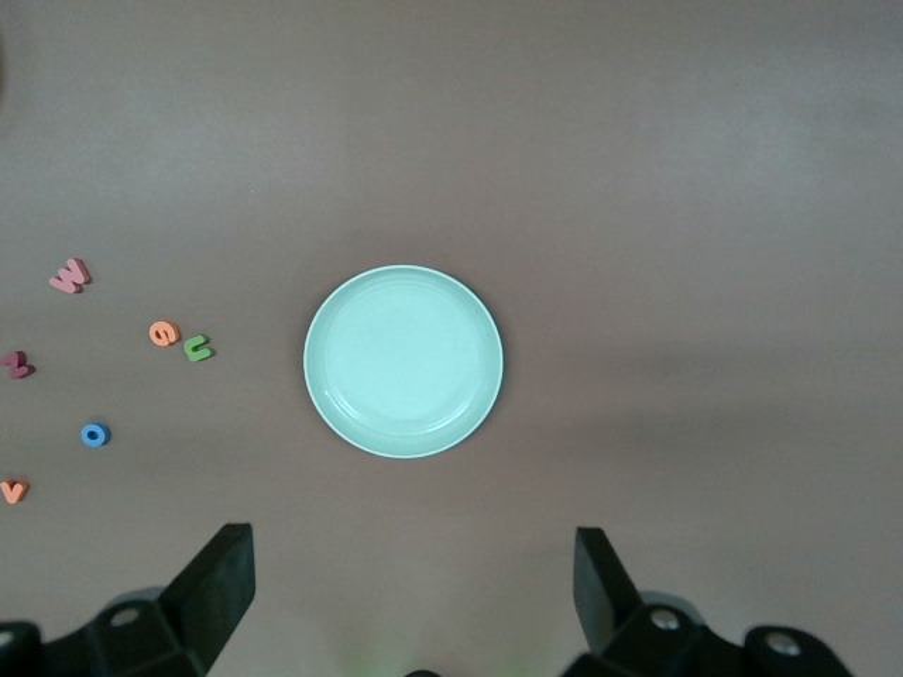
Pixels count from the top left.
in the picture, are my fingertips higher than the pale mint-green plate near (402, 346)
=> no
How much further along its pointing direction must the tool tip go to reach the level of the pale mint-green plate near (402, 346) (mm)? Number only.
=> 401
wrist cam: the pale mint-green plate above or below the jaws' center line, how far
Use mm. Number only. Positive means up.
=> +8
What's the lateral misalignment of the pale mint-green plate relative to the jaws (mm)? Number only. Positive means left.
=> +39
